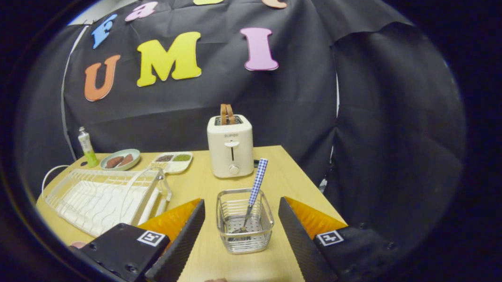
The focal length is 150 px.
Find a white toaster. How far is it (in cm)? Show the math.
Pixel: (230, 137)
Endpoints: (209, 148), (252, 144)
Apparent size = √((252 − 209)² + (148 − 144)²) = 43 px
Real size ≈ 11.4 cm
Distance from the camera = focal length × real size ÷ apparent size = 150 × 11.4 ÷ 43 = 39.8 cm
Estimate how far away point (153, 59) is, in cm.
55.6
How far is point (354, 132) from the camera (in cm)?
62.2
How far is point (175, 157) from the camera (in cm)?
54.1
